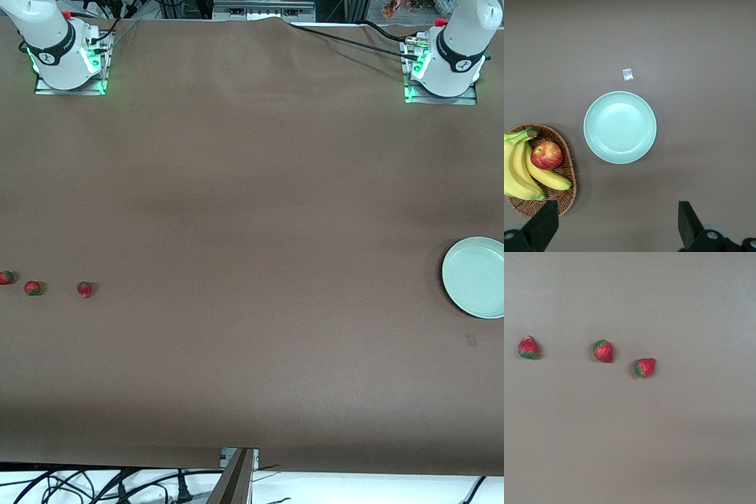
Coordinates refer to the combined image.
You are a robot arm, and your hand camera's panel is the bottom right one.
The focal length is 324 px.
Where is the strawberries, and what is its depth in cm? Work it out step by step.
Position in the image: (603, 350)
Edge pixels: (603, 340), (603, 361)
Size in pixels = 361 - 340 = 21 px
Actual size: about 3.5 cm
Distance from the camera = focal length * actual size / size in pixels = 324 * 3.5 / 21 = 54.0 cm
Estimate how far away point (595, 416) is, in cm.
57.6
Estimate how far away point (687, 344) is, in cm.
54.9
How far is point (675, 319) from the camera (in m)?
0.538
